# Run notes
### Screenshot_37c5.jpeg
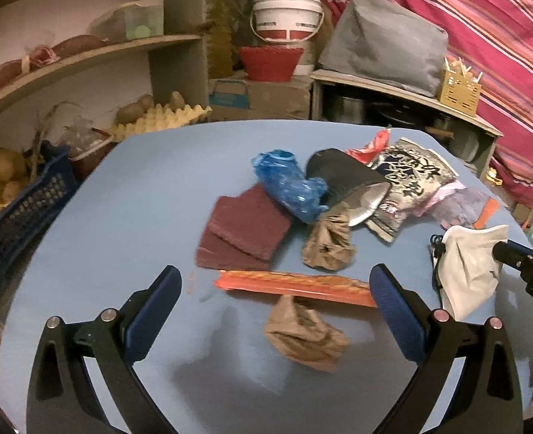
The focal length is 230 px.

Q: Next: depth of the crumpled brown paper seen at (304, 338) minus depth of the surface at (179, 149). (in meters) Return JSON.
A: {"estimate_m": -0.237}
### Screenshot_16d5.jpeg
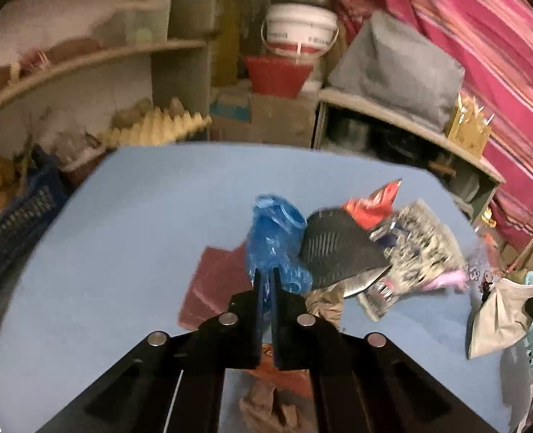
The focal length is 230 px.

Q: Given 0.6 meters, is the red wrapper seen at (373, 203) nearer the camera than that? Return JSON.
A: {"estimate": true}
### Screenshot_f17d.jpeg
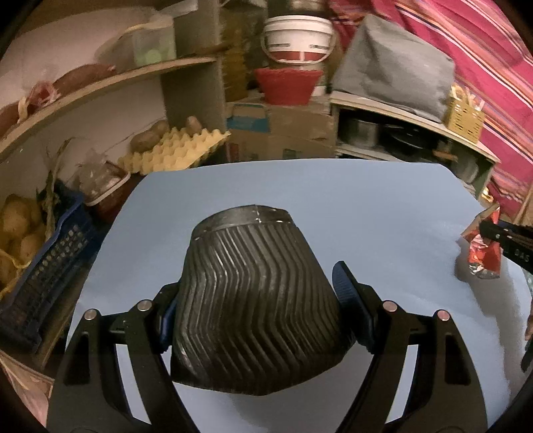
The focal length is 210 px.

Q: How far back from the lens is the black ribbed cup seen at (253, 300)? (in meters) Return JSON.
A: {"estimate_m": 0.068}
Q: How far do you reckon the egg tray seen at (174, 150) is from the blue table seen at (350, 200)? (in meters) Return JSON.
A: {"estimate_m": 0.513}
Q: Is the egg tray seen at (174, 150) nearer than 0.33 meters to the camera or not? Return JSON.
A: {"estimate": false}
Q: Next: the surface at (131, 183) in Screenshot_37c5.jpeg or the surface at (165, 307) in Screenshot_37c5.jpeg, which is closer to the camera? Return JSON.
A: {"estimate": "surface at (165, 307) in Screenshot_37c5.jpeg"}
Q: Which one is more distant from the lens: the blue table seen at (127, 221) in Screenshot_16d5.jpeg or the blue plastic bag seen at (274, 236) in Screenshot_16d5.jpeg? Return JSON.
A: {"estimate": "blue table"}
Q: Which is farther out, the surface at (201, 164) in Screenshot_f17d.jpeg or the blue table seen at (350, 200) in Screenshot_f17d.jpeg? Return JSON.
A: {"estimate": "surface at (201, 164) in Screenshot_f17d.jpeg"}
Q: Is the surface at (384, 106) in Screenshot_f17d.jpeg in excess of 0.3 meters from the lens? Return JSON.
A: {"estimate": true}
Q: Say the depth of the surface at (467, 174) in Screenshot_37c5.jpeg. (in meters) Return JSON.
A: {"estimate_m": 0.312}
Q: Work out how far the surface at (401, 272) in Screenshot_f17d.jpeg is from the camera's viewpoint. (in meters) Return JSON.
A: {"estimate_m": 0.192}
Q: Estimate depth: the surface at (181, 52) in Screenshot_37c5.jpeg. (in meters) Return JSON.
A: {"estimate_m": 0.595}
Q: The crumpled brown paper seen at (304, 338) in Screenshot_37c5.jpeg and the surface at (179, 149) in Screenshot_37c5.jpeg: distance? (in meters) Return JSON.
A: {"estimate_m": 0.344}
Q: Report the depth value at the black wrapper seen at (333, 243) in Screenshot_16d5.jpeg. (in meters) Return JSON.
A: {"estimate_m": 0.193}
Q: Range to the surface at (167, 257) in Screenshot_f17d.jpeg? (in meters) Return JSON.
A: {"estimate_m": 0.221}
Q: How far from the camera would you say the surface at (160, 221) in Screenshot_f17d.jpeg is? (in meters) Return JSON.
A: {"estimate_m": 0.267}
